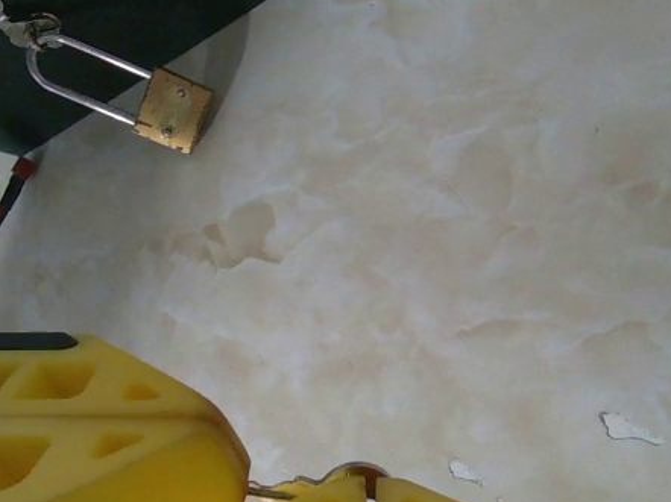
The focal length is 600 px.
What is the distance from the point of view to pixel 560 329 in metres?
0.176

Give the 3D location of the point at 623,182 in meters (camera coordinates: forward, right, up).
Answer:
(0.171, 0.084, 0.020)

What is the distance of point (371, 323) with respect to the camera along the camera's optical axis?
0.213 m

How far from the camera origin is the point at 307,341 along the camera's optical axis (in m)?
0.228

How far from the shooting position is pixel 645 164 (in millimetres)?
168

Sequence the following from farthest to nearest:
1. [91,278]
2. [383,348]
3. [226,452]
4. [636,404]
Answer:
[91,278]
[383,348]
[636,404]
[226,452]

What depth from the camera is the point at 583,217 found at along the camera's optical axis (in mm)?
176

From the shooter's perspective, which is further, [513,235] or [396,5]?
[396,5]

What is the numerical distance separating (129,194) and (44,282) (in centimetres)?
8.0

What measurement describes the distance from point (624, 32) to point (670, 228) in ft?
0.198

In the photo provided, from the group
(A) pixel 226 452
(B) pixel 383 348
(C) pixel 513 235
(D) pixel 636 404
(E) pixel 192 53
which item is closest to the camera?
(A) pixel 226 452

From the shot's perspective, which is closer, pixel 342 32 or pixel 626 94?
pixel 626 94

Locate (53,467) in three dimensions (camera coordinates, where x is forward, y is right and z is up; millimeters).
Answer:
(76, -36, -28)

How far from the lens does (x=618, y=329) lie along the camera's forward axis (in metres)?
0.167

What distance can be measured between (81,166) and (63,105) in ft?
0.103

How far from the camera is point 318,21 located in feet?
0.795

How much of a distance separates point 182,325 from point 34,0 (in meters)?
0.139

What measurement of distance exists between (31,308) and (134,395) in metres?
0.278

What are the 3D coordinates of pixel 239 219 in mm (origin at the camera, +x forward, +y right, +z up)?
(254, -40, 13)

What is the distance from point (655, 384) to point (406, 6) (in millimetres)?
153

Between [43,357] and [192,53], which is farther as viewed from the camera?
[192,53]

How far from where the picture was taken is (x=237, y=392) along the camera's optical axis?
0.803 ft

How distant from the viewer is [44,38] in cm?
24.6
